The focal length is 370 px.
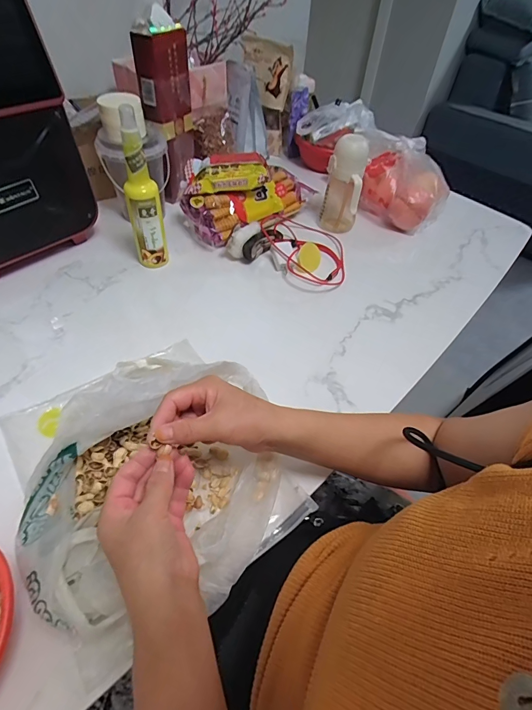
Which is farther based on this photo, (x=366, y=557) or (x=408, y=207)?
(x=408, y=207)

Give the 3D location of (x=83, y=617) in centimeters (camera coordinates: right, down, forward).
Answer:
(-14.3, 20.6, 29.1)

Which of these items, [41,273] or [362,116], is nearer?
[41,273]

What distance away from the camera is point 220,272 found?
26.65 inches

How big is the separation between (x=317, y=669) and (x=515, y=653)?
0.134 metres

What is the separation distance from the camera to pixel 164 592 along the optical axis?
254mm

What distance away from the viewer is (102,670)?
0.308 metres

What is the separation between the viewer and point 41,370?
50.8cm

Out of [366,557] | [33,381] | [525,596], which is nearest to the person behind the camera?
[525,596]

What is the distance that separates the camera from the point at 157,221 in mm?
605

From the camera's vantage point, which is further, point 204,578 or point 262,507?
point 262,507

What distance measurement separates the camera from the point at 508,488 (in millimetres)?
226

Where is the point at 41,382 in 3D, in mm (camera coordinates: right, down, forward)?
(-298, 37, 494)

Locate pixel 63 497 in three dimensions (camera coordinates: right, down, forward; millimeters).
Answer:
(-204, 144, 373)

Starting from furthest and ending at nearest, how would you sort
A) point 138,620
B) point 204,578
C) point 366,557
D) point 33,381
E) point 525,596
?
point 33,381, point 204,578, point 366,557, point 138,620, point 525,596

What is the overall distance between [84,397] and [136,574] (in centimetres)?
18.6

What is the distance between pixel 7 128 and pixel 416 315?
67.9 cm

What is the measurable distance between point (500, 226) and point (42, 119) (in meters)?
0.895

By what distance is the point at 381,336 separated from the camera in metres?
0.591

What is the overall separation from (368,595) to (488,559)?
8.3 centimetres

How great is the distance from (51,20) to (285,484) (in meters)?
0.948

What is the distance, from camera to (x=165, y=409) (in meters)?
0.339

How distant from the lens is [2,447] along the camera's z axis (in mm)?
429
